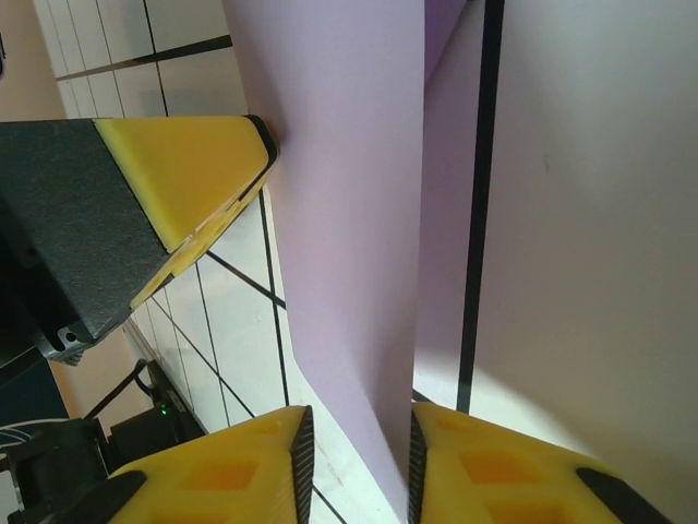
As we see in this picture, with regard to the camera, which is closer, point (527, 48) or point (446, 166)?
point (527, 48)

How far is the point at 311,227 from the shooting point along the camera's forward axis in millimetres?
137

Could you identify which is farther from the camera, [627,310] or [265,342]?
[265,342]

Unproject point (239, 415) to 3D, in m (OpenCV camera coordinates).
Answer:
(-0.074, 0.100, 0.290)

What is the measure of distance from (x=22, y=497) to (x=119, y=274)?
0.362 metres

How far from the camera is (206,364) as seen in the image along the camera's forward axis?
0.321 meters

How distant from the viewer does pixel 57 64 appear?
0.474 metres

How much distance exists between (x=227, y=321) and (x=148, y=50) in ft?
0.498

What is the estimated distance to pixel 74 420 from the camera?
0.410m

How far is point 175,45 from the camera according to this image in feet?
0.639

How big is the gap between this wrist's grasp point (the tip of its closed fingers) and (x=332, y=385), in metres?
0.058

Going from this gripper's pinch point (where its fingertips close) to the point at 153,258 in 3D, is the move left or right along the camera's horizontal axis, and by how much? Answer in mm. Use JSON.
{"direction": "left", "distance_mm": 52}

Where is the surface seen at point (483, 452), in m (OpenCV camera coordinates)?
(0.022, 0.030, 0.070)

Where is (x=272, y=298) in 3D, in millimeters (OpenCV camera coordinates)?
(-33, 14, 189)

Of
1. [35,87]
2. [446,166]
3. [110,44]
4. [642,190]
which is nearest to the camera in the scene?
[642,190]

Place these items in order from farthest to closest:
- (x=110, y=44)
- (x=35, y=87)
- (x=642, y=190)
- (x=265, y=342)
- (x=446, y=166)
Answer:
(x=35, y=87) → (x=110, y=44) → (x=265, y=342) → (x=446, y=166) → (x=642, y=190)

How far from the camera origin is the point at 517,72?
0.248 feet

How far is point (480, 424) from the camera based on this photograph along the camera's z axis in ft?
0.254

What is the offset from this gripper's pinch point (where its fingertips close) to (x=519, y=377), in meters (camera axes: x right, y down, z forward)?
(0.036, -0.010, 0.002)

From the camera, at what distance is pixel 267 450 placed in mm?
70

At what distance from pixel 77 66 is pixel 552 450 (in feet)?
1.550

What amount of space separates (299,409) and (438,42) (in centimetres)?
7.9

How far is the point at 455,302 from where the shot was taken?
0.104 meters

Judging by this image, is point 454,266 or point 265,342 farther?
point 265,342

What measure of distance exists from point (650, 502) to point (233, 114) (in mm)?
169

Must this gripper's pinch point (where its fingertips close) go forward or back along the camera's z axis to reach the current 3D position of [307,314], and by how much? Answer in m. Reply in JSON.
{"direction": "forward", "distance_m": 0.063}

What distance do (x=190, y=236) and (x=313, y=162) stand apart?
41 millimetres
